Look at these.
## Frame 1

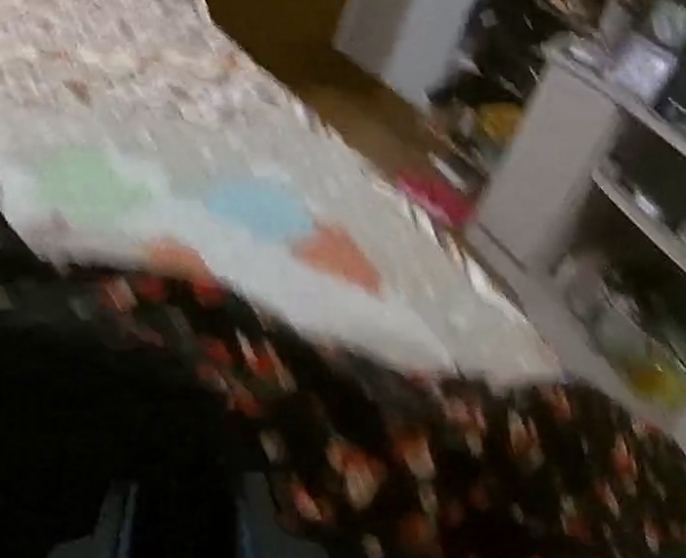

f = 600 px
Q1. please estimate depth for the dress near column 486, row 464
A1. approx. 31.7 cm

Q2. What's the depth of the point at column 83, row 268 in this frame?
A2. approx. 30.4 cm

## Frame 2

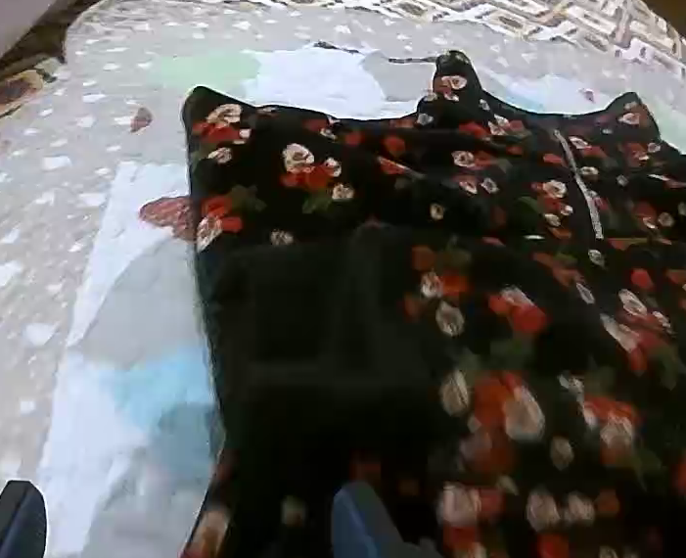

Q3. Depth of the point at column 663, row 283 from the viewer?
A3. approx. 28.8 cm

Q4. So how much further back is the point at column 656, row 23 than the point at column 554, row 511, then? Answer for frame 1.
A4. approx. 139.3 cm

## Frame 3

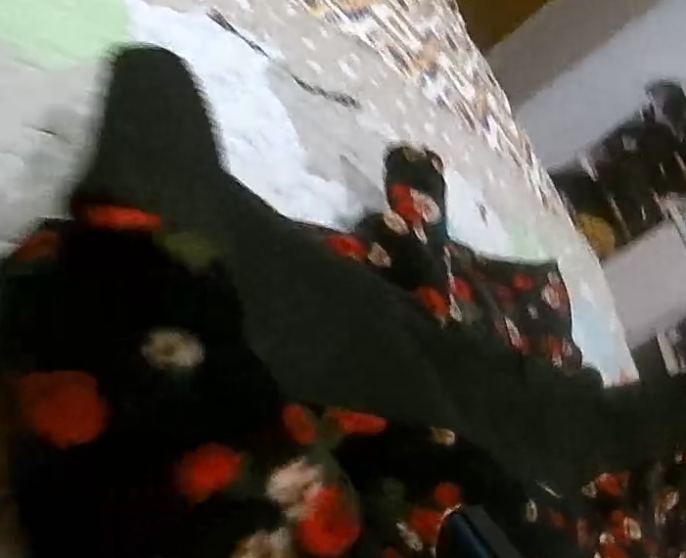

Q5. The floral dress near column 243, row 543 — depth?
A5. approx. 9.2 cm

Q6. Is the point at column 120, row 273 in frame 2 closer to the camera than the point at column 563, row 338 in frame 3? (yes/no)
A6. yes

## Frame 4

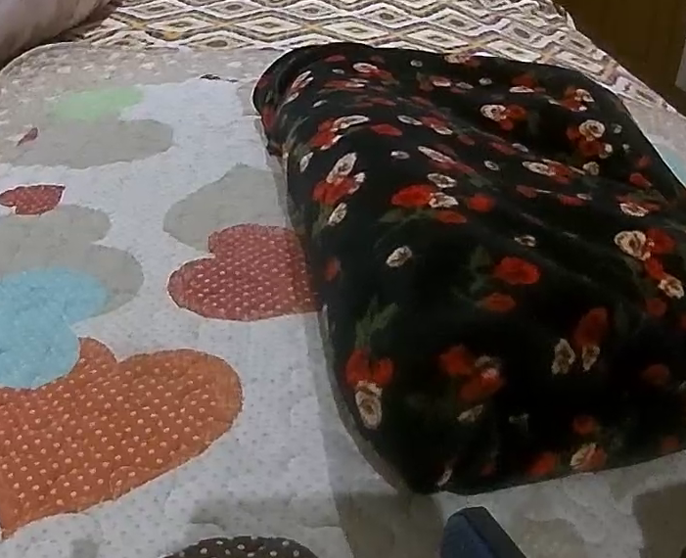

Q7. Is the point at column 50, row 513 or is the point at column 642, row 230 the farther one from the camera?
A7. the point at column 642, row 230

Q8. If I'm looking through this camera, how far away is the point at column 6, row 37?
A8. approx. 56.5 cm

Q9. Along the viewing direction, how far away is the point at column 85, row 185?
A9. approx. 37.8 cm

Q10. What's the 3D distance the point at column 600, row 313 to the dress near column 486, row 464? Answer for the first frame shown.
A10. approx. 142.5 cm

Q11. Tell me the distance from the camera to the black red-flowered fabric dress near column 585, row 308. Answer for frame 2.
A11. approx. 24.0 cm

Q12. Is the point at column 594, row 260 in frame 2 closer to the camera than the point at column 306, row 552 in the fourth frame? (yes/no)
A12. no

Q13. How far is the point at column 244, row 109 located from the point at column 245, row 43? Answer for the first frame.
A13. approx. 244.1 cm

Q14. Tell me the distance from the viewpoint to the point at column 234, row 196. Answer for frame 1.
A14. approx. 50.0 cm

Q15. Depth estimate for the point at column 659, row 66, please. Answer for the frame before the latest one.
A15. approx. 247.9 cm

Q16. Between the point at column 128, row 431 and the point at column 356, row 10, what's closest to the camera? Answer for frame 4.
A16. the point at column 128, row 431

